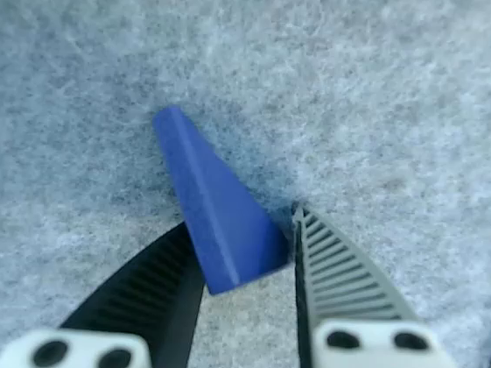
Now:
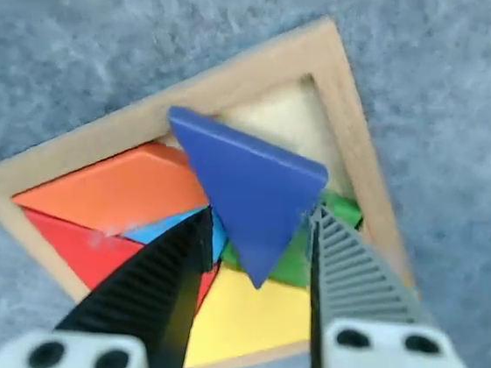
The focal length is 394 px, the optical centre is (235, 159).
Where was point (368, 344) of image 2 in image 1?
on the gripper
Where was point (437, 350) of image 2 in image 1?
on the gripper
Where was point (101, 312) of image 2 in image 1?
on the gripper
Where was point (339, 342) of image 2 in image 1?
on the gripper
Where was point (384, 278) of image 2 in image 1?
on the gripper
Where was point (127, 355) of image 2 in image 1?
on the gripper
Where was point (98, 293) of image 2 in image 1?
on the gripper
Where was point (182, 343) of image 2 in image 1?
on the gripper
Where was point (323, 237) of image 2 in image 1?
on the gripper
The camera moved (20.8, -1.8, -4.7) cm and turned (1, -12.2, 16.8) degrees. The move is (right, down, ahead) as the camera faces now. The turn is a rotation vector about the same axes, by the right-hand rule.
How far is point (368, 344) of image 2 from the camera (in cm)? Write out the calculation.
In image 1: it moves with the camera, so can't triangulate
Estimated depth ≈ 7.5 cm
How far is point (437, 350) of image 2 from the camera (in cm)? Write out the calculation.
In image 1: it moves with the camera, so can't triangulate
Estimated depth ≈ 7.2 cm
